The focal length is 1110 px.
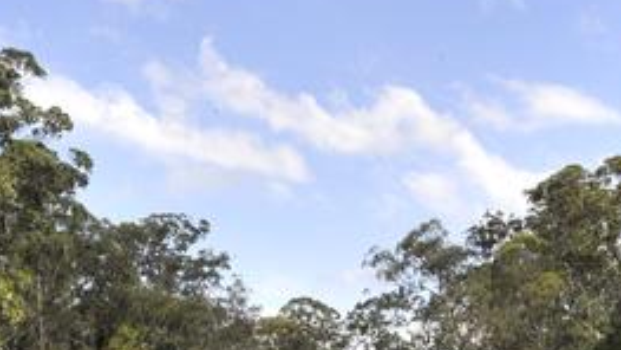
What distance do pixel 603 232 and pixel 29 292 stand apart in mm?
33224

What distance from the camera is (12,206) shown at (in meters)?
60.1

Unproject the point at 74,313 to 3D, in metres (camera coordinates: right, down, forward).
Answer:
(-14.99, 8.96, 74.81)

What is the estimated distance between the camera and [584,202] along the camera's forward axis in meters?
66.5

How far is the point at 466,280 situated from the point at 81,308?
26082 millimetres

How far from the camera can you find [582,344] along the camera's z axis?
6708cm

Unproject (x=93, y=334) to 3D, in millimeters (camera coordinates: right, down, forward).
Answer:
(-14199, 10629, 76786)

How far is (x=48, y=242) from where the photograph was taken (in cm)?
6596

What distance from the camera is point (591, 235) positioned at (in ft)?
217

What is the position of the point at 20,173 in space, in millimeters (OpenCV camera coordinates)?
(-14640, -15, 60051)

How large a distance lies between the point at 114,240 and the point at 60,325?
9.39 meters

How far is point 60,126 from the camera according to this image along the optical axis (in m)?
60.9

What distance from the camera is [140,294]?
7775cm

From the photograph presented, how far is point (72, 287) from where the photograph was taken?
7443 centimetres

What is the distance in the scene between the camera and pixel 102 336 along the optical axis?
77269mm
